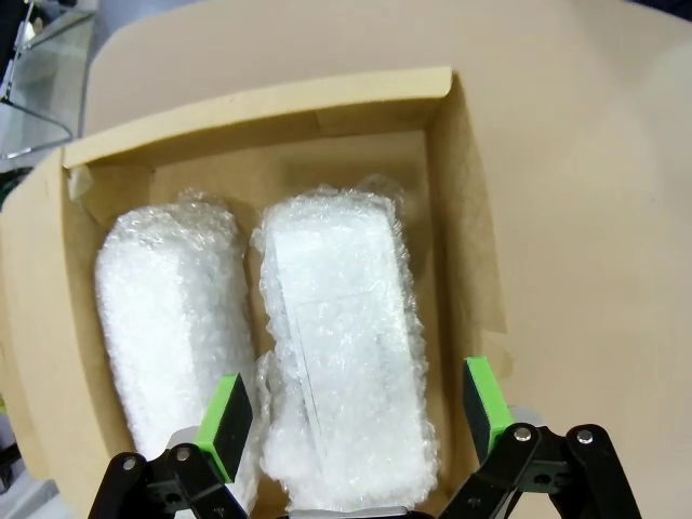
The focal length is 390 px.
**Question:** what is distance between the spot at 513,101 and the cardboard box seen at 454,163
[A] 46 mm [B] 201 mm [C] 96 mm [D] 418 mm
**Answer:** [C] 96 mm

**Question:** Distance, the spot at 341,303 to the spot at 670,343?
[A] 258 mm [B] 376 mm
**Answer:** [A] 258 mm

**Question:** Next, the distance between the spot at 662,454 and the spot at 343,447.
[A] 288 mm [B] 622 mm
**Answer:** [A] 288 mm

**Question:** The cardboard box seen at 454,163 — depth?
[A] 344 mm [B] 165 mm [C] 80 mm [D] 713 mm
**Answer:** [B] 165 mm

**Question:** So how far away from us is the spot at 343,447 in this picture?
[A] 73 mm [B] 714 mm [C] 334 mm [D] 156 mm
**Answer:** [D] 156 mm

